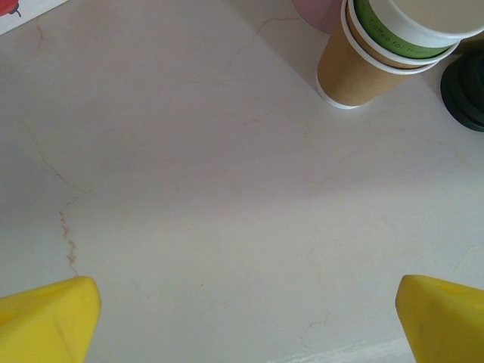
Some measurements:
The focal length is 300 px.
[request] Lining up with the green coffee cup near (376, 30) — what's the left/right and up/down move for the gripper?
[reply] 8.6 centimetres right and 7.7 centimetres up, roughly.
[request] how far to the tan lidless paper cup near (352, 77) from gripper tips in each direction
[reply] 8.7 centimetres right, 4.3 centimetres up and 18.8 centimetres forward to reach the tan lidless paper cup near (352, 77).
[request] Quick check: fingertips to the green coffee cup near (376, 30), along the approach axis, how far?
[reply] 14.9 centimetres from the fingertips.
